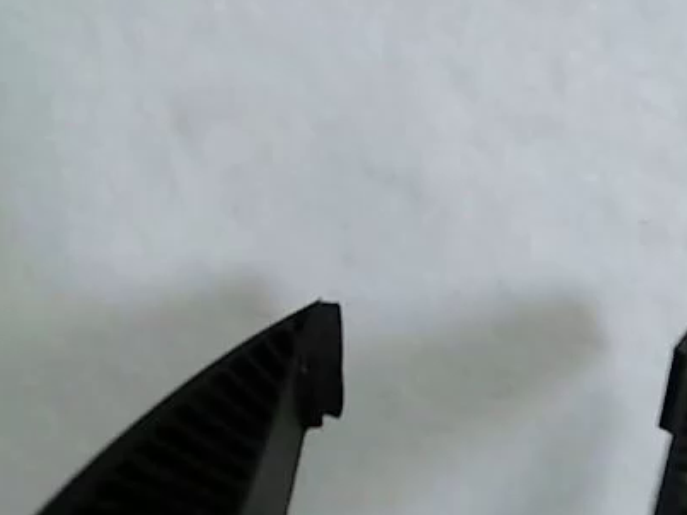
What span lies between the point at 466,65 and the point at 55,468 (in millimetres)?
109

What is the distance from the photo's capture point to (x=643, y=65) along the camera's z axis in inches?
5.53

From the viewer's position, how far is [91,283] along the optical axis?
14.8cm

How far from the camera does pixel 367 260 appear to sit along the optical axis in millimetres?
146

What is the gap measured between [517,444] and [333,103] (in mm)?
72

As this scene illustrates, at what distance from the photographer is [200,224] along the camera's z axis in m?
0.146

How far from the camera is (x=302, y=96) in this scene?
146 millimetres

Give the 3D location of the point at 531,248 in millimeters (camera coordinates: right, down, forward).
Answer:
(35, -2, 143)

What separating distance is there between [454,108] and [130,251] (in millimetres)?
67

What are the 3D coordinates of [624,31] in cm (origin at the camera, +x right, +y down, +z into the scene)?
(5.2, -4.2, 14.1)

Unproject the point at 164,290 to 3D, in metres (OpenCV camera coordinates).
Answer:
(-0.034, 0.006, 0.147)

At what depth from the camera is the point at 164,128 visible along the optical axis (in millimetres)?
149

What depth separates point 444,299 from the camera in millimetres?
145

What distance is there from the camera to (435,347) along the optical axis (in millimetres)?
145

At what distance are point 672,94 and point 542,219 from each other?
33 mm

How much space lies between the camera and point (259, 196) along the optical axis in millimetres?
147
